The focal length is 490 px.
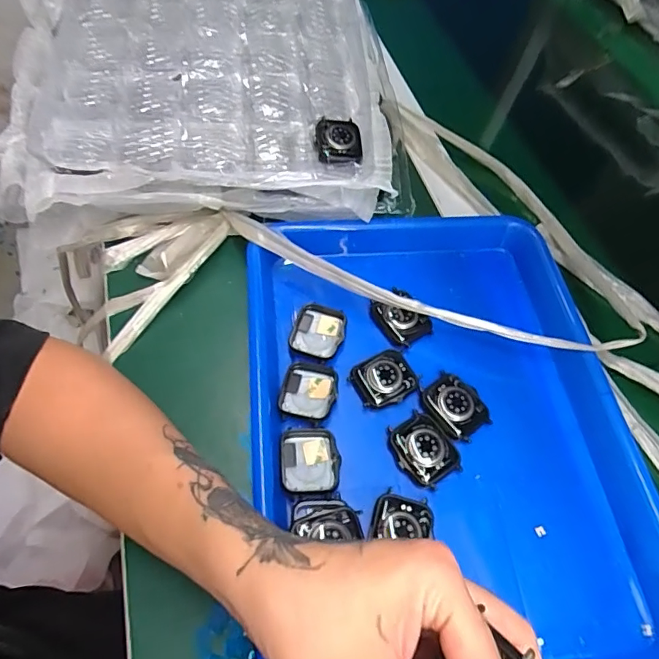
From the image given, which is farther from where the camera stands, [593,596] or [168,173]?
[168,173]

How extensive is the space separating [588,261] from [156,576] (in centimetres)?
41.5

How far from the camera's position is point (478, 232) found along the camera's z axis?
42.2 centimetres

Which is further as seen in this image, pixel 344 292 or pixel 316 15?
pixel 316 15

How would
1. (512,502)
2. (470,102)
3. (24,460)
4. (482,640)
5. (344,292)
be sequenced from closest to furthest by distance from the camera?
1. (482,640)
2. (24,460)
3. (512,502)
4. (344,292)
5. (470,102)

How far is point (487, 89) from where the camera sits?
3.118 feet

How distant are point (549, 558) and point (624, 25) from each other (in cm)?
70.5

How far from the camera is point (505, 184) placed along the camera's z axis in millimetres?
483

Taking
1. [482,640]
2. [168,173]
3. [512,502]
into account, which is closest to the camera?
[482,640]

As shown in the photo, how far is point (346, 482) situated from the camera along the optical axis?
0.328 metres

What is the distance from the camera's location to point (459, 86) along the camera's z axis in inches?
36.76

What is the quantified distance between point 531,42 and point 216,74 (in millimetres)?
719

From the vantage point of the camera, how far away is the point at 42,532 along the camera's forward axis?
797mm

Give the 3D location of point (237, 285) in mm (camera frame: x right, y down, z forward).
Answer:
(-77, -37, 403)

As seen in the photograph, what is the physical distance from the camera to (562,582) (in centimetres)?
31.1

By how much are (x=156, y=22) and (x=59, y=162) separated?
18.5 centimetres

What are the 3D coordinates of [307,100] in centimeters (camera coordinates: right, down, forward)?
(-1.9, -19.8, 41.2)

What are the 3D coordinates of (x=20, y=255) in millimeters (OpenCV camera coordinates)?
(-808, -196, 1254)

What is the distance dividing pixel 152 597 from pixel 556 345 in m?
0.314

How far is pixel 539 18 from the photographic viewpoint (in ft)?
2.734

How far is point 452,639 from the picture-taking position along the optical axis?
19.1cm

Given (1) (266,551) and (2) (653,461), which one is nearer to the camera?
(1) (266,551)

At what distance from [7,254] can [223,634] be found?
50.79 inches
